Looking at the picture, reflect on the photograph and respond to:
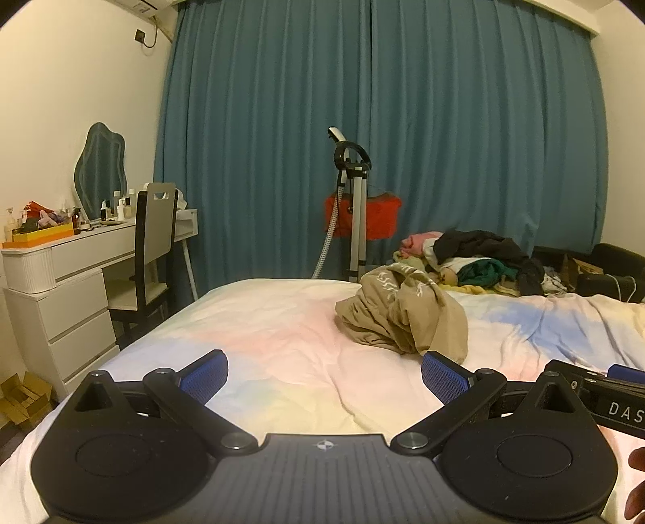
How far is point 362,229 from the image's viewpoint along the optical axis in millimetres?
1267

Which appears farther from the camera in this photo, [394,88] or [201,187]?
[201,187]

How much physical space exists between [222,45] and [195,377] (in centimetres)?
216.8

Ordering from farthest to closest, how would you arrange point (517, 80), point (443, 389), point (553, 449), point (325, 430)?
point (517, 80), point (325, 430), point (443, 389), point (553, 449)

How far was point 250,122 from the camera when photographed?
1.59 meters

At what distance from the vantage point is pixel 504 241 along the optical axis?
119.0 cm

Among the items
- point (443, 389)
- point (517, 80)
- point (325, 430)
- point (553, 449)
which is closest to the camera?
point (553, 449)

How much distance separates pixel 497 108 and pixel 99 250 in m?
2.12

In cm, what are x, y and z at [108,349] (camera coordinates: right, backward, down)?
(-92.8, -101.8, 30.1)

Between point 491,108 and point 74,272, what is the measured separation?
2.17 m

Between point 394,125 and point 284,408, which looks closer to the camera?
point 284,408

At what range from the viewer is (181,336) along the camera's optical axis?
451mm

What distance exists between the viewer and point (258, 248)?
178.4 cm

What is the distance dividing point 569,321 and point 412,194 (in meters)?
1.21

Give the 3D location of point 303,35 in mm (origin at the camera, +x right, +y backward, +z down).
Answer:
(-132, -1384, -1478)

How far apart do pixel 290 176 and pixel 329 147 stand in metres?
0.28

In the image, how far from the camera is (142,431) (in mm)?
54

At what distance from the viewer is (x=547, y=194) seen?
1.41m

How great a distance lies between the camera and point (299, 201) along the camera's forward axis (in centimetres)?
168.0

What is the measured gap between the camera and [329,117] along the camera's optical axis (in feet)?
4.99

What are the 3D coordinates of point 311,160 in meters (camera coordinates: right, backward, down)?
(-0.077, -1.606, -0.668)

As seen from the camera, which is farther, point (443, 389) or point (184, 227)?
point (184, 227)

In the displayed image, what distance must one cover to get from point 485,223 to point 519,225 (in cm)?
22.8
